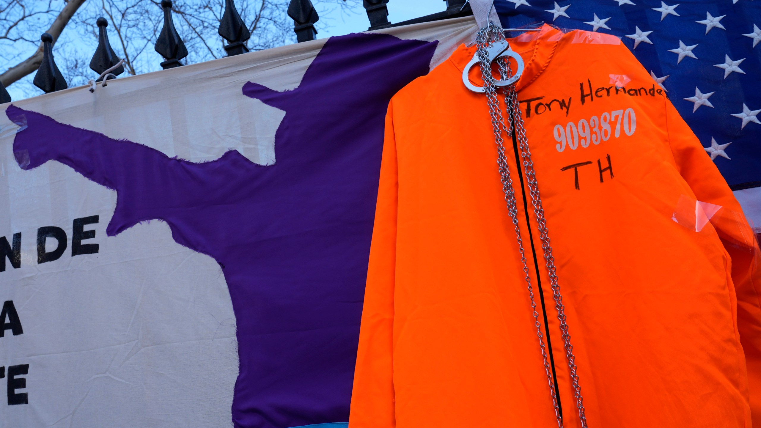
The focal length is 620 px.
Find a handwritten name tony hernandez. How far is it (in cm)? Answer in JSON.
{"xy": [585, 97], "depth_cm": 79.1}
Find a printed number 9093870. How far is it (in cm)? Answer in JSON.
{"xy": [594, 129], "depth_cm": 77.7}
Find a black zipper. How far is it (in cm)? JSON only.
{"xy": [537, 276], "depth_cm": 76.7}
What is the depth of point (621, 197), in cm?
74.7
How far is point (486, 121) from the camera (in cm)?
81.3
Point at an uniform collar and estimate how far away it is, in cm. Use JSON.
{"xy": [523, 46], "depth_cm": 83.9}
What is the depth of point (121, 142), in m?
1.089
